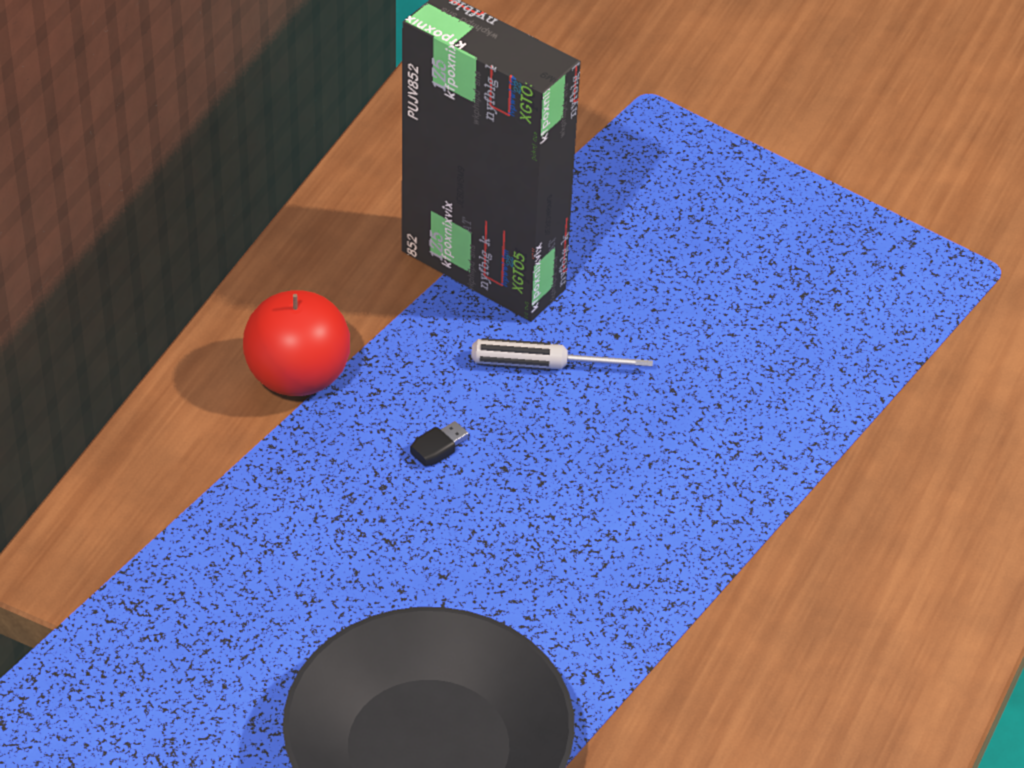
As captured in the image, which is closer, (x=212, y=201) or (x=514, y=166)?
(x=514, y=166)

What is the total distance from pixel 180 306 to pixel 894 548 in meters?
0.92

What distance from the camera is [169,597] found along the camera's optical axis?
4.834 feet

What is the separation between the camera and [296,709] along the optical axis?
55.07 inches

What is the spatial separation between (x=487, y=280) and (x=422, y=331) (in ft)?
0.16

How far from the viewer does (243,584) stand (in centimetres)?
148.1

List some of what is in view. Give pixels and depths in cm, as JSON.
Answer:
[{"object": "plug", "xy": [437, 443], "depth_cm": 154.2}, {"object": "box", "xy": [487, 154], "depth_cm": 155.2}]

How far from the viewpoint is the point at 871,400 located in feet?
5.21

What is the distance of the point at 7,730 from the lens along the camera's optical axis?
1.41 metres

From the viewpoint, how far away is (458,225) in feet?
5.28

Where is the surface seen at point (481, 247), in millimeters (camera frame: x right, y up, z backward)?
(-18, 80, -1607)

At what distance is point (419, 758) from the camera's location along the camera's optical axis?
4.601 ft

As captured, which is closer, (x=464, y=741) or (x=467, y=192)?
(x=464, y=741)

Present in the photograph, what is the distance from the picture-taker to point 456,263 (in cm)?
163.2

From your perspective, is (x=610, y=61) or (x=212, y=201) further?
(x=212, y=201)

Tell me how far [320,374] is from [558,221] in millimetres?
165

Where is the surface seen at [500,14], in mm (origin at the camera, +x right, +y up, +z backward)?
(-8, 243, -1816)

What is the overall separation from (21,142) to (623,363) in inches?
21.81
